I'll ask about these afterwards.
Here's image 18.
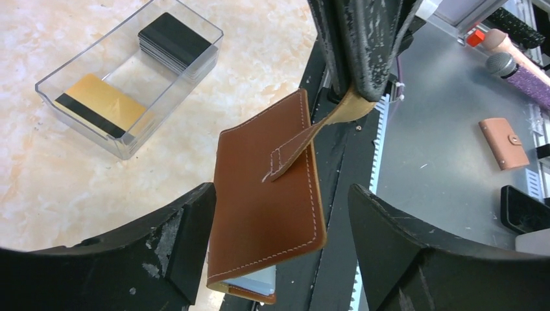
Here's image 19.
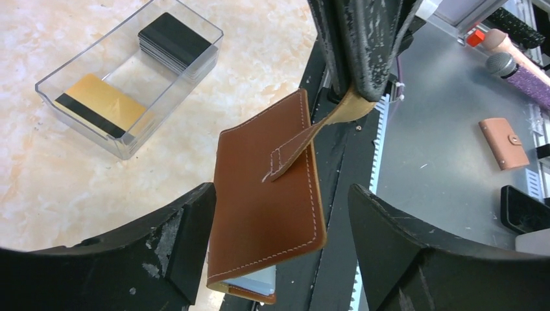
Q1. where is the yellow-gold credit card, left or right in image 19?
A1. Left

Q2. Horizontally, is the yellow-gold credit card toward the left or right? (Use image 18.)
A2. Left

